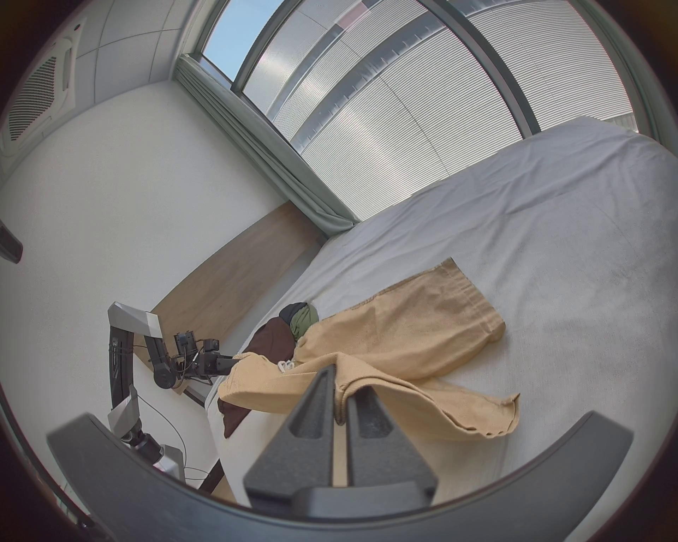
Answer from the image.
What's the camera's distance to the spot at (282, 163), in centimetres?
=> ~120.5 centimetres
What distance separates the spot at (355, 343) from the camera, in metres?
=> ~0.376 metres
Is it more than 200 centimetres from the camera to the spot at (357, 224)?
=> no
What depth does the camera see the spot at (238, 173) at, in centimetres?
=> ~121.3 centimetres
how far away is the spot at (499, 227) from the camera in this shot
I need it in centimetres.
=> ~32.8 centimetres
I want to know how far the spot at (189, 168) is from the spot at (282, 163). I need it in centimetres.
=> ~68.9 centimetres
